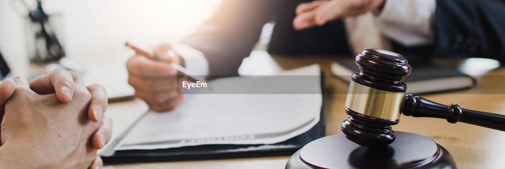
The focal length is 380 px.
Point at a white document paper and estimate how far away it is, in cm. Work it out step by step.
Pixel: (234, 113)
Endpoints: (115, 148), (320, 95)
Span in the image = √((320 − 115)² + (148 − 95)²) = 212 px
Real span ≈ 24.4 cm
Distance from the camera = focal length × real span / span in the image = 380 × 24.4 / 212 = 43.7 cm
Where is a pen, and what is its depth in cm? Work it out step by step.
Pixel: (173, 65)
Endpoints: (124, 44), (210, 88)
Span in the image = √((210 − 124)² + (88 − 44)²) = 97 px
Real span ≈ 13.4 cm
Distance from the camera = focal length × real span / span in the image = 380 × 13.4 / 97 = 52.5 cm
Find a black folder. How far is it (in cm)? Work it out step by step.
Pixel: (214, 148)
Endpoints: (103, 160), (322, 136)
Span in the image = √((322 − 103)² + (160 − 136)²) = 220 px
Real span ≈ 20.3 cm
Distance from the camera = focal length × real span / span in the image = 380 × 20.3 / 220 = 35.1 cm
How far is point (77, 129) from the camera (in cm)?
31.7
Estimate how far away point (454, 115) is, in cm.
29.5
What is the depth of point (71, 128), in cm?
31.2
